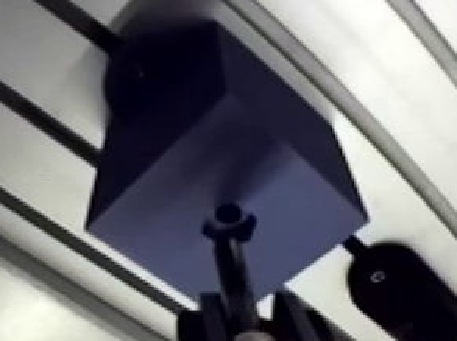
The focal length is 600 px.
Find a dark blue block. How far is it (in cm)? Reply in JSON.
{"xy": [220, 140], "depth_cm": 18.9}
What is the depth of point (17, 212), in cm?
30.5
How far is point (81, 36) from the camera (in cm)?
23.8
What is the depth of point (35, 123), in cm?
26.9
